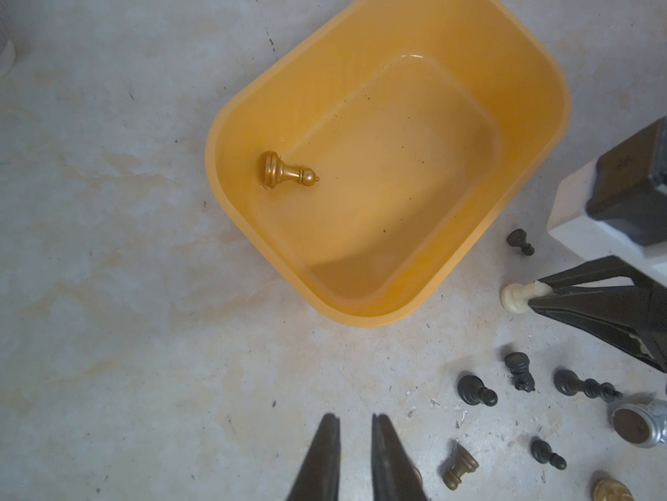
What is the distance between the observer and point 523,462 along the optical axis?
0.681 ft

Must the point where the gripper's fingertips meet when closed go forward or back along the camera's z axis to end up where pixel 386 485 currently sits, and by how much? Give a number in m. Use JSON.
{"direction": "back", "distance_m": 0.032}

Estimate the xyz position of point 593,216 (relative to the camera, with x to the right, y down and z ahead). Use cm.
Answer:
(9.6, -1.2, 10.0)

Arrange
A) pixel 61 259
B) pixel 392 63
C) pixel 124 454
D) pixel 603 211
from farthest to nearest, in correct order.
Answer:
pixel 392 63
pixel 61 259
pixel 124 454
pixel 603 211

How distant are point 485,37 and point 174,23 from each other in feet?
0.87

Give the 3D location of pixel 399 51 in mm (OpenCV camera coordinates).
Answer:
(61, -169, 260)

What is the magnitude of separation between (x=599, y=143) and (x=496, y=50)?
0.15 meters

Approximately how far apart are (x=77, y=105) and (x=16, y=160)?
2.28 inches

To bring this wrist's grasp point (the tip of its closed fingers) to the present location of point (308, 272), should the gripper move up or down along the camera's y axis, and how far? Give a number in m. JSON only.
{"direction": "up", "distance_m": 0.037}

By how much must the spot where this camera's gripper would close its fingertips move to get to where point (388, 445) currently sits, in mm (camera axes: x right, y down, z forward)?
(11, -4, -19)

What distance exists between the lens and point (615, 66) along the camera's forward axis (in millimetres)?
292

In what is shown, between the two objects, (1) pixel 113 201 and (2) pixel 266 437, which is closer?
(2) pixel 266 437

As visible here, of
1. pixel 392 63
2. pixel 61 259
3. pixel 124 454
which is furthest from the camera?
pixel 392 63

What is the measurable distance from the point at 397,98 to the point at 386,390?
9.26 inches

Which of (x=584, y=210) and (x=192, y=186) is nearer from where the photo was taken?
(x=584, y=210)

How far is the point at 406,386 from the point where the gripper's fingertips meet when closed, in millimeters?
137

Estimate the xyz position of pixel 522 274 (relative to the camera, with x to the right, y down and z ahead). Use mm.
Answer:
(165, 20, 237)

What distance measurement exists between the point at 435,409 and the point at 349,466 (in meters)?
0.07

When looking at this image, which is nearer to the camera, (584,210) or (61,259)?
(584,210)

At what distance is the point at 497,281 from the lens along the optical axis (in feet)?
0.77

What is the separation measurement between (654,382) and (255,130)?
38.4 centimetres

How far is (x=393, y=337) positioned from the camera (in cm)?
21.8

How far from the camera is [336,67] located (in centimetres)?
22.2

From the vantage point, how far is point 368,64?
0.25m

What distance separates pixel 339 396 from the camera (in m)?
0.21

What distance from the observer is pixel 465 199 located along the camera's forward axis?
241 mm

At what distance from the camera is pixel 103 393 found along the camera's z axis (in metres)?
0.20
